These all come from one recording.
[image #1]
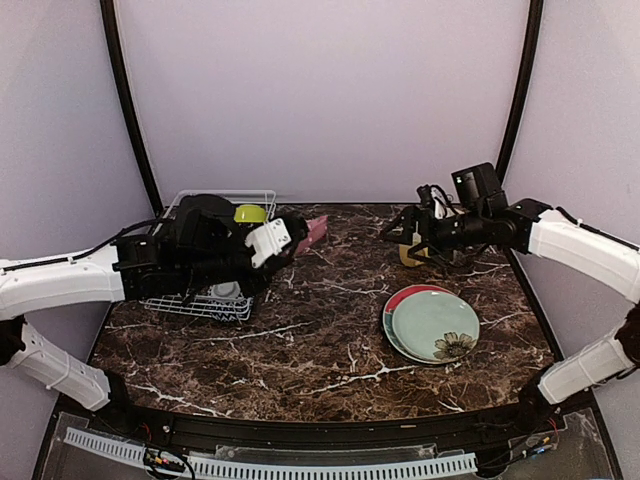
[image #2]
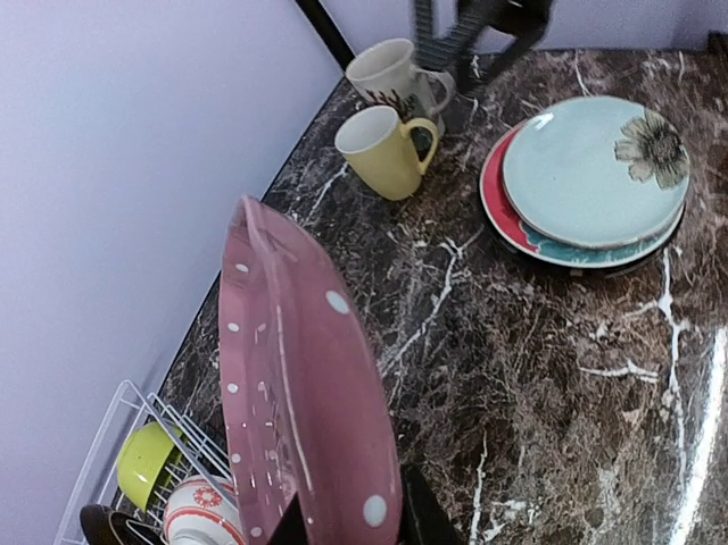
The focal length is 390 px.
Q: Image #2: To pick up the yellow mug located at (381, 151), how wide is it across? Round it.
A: 4 in.
